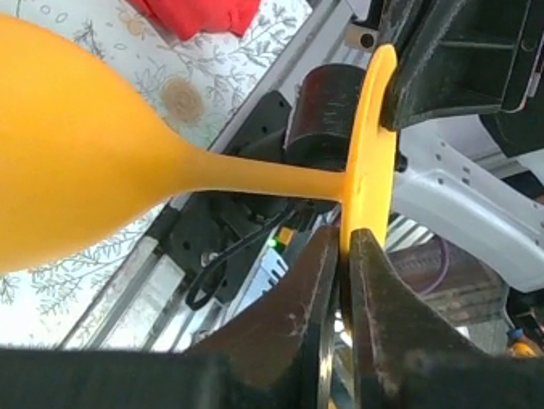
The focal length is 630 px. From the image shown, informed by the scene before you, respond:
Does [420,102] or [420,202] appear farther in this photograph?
[420,202]

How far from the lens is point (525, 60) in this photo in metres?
0.217

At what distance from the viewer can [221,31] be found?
1.799ft

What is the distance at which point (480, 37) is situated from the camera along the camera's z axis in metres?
0.208

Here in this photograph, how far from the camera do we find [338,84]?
419 millimetres

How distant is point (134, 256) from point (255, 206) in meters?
0.108

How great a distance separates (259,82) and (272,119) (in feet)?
0.138

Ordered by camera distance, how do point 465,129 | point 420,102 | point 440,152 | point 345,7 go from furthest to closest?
1. point 465,129
2. point 345,7
3. point 440,152
4. point 420,102

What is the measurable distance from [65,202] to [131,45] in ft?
1.119

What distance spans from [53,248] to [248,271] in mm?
325

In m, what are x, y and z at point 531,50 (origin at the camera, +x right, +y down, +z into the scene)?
(0.095, -0.056, 0.216)

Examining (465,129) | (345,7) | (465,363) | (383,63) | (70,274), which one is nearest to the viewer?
(465,363)

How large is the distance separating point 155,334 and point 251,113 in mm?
208

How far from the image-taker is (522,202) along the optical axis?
0.483 meters

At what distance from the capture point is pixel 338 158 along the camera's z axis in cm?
40.7

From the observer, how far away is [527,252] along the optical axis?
1.553ft

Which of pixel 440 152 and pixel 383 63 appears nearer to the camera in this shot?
pixel 383 63

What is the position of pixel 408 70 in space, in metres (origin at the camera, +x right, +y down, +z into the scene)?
(0.037, -0.037, 0.167)

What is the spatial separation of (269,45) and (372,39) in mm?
358

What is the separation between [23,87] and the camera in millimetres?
161

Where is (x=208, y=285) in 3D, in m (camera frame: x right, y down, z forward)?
(-0.044, 0.057, 0.460)

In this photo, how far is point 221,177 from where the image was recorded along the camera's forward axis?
0.170 meters

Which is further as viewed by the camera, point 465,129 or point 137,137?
point 465,129
